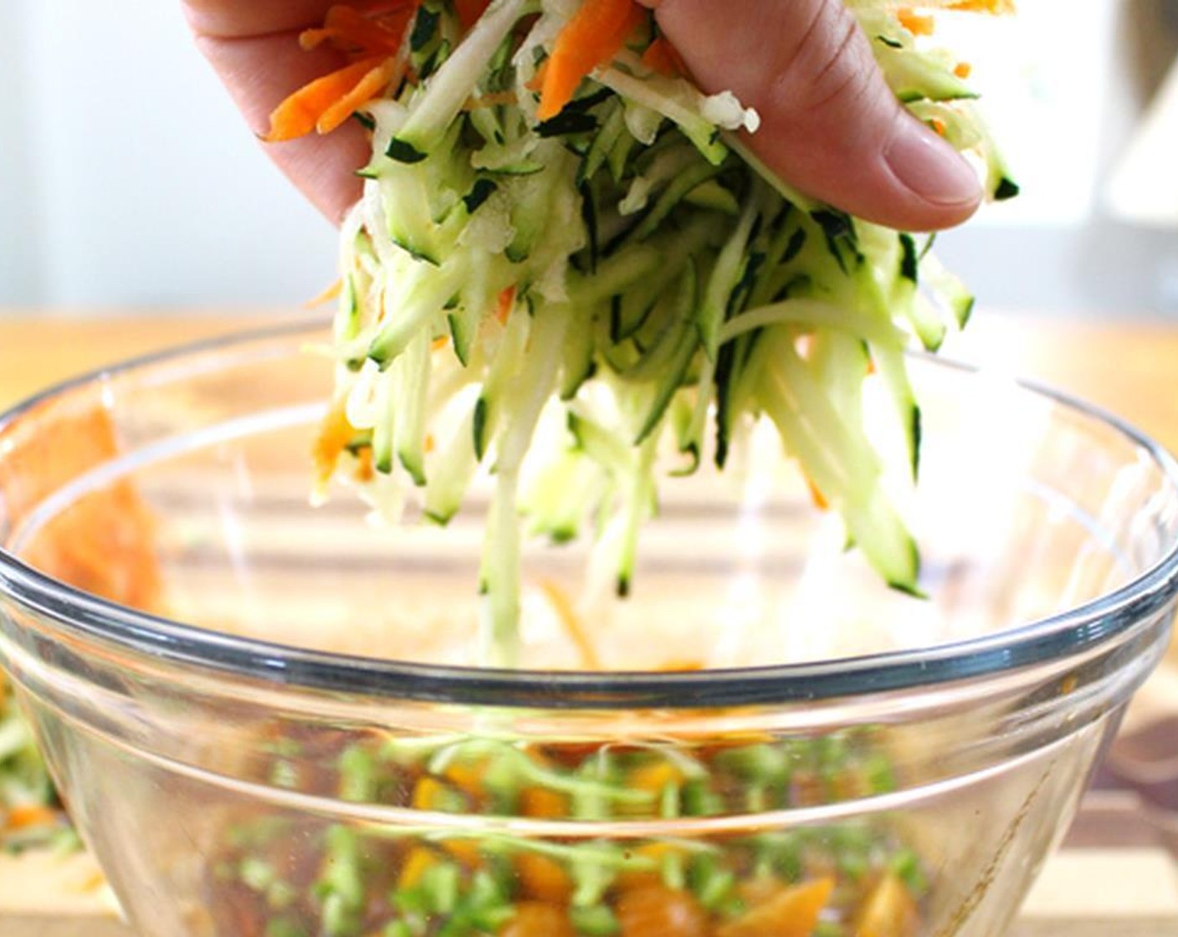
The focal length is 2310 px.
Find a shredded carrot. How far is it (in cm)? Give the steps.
Location: (314, 101)
Edges: (264, 139), (380, 59)
Size in the image = √((380 − 264)² + (139 − 59)²) = 141 px
True size ≈ 2.1 cm
Distance = focal length × true size / size in the image = 2310 × 2.1 / 141 = 34.4 cm
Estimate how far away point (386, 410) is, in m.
0.36
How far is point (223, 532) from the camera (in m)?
0.48
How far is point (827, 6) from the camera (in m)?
0.32
